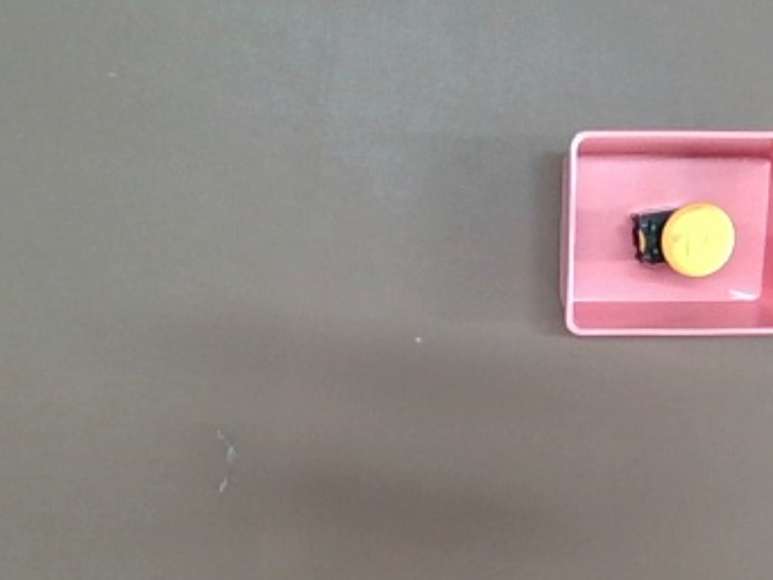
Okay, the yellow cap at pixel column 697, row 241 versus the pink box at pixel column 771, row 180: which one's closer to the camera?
The yellow cap.

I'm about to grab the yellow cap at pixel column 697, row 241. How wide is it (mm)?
38 millimetres.

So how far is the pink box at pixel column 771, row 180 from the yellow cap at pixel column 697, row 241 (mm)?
111 millimetres.

